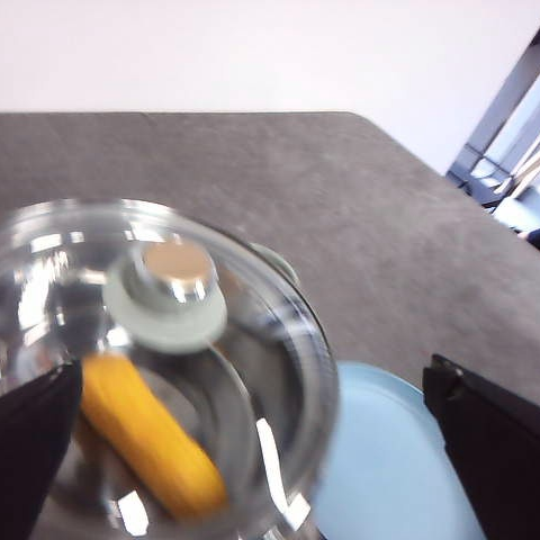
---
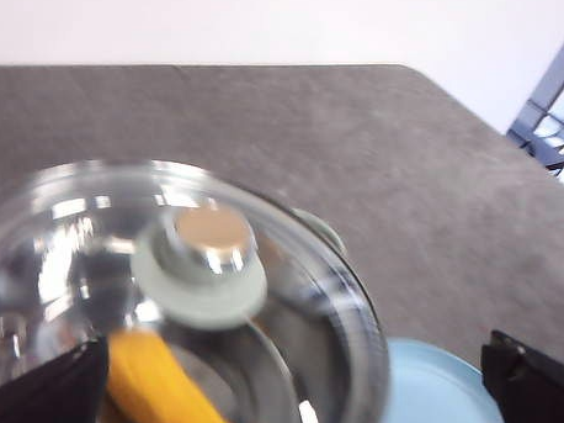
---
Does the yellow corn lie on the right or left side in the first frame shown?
left
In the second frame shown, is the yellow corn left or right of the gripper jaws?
left
